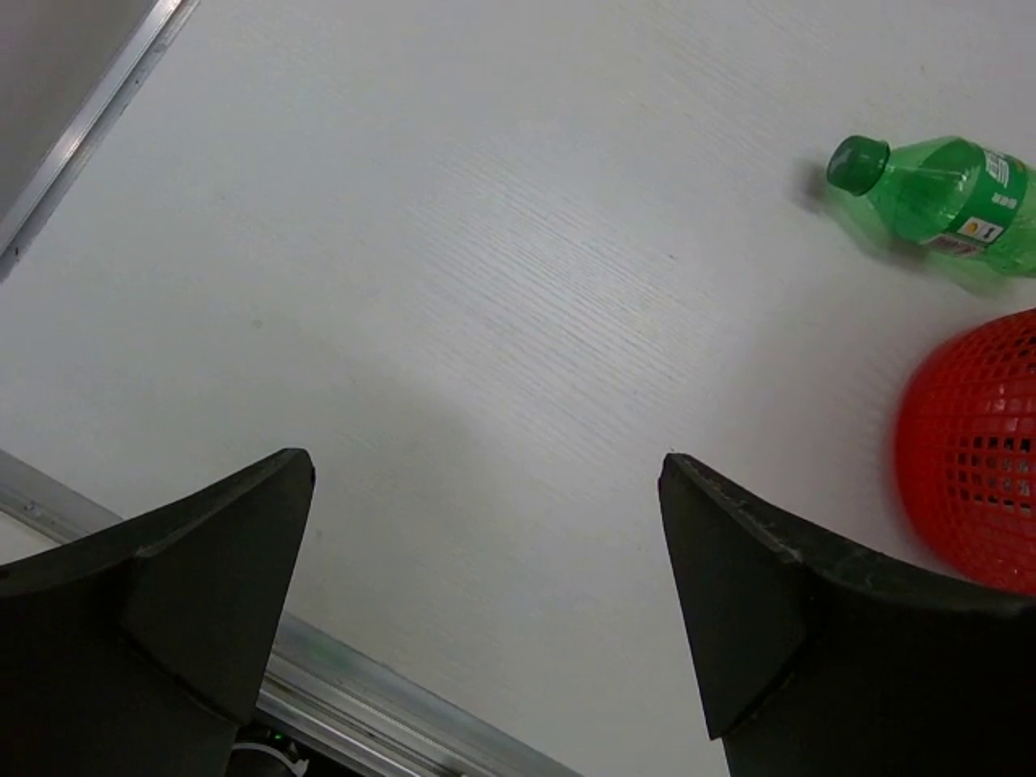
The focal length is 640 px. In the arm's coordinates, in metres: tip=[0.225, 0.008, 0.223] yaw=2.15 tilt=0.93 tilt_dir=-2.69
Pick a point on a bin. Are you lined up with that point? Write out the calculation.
Bin: at (978, 454)
Where the gripper would land if lowered vertically: (434, 435)
Offset right in the picture ~ 0.283 m
Offset up in the picture ~ -0.008 m
Picture right, in the arm's axes = (cos(yaw), sin(yaw)) = (cos(2.15), sin(2.15)) = (-0.547, 0.837)
Picture up, in the arm's axes = (-sin(yaw), cos(yaw)) = (-0.837, -0.547)
Move = offset right * picture right + offset up * picture up = 0.283 * (-0.547, 0.837) + (-0.008) * (-0.837, -0.547) = (-0.148, 0.241) m
Goal = tip + move = (0.225, 0.008) + (-0.148, 0.241) = (0.077, 0.249) m
Length of the move = sqrt((-0.148)**2 + 0.241**2) = 0.283 m
Lined up (within 0.02 m)? 0.283 >= 0.02, so no
